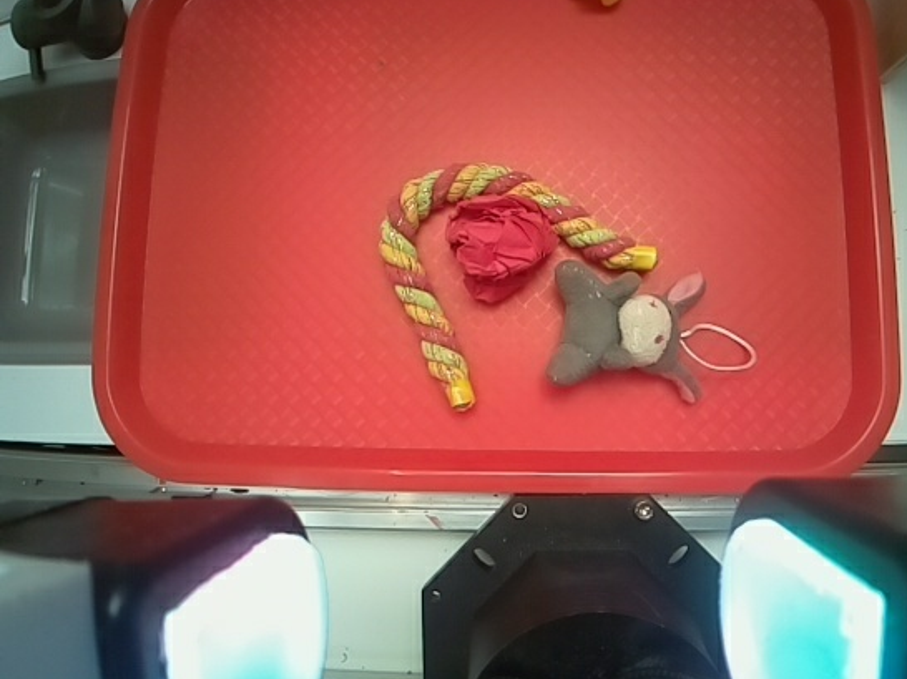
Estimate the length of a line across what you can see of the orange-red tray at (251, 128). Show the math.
Physical size ≈ 41.7 cm
Edge pixels: (107, 211), (889, 211)
Apparent size = 889 - 107 = 782 px
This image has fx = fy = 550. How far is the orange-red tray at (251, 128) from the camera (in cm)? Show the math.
Depth = focal length × physical size / apparent size = 550 × 41.7 / 782 = 29.3 cm
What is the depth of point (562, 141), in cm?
29.6
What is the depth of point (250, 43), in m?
0.301
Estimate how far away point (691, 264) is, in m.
0.292
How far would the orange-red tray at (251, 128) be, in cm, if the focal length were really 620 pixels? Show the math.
Depth = focal length × physical size / apparent size = 620 × 41.7 / 782 = 33.1 cm
